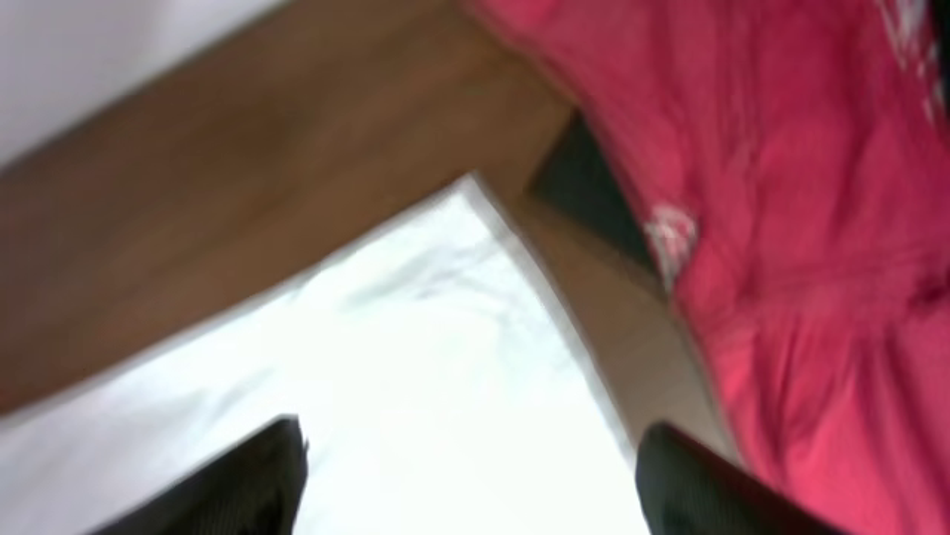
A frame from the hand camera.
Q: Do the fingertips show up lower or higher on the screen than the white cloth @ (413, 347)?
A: Lower
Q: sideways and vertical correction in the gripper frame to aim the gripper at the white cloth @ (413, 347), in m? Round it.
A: Left 0.04 meters and down 0.09 meters
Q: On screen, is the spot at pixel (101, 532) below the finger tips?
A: Yes
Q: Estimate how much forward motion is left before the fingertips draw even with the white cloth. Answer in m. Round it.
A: 0.17 meters
